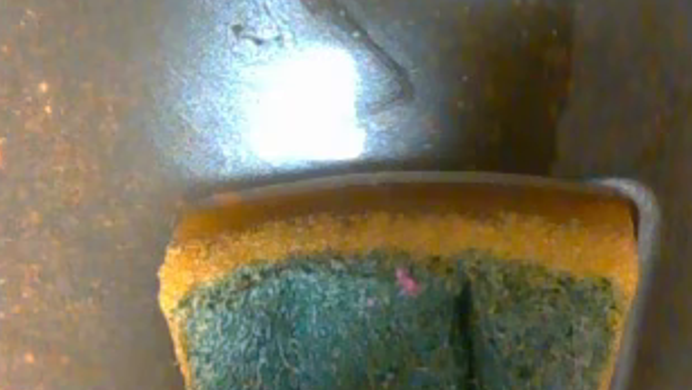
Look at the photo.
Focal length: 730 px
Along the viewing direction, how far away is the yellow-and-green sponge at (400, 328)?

Around 2.9 inches.

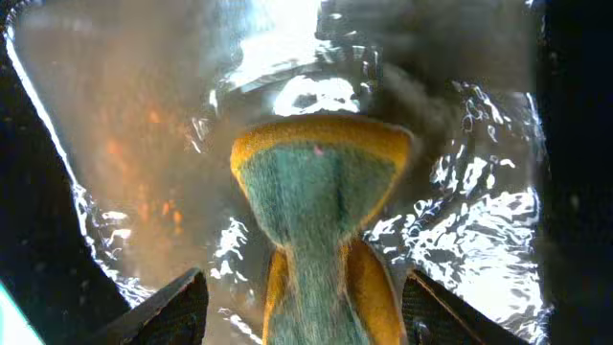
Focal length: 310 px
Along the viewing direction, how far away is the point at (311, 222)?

Around 3.3 inches.

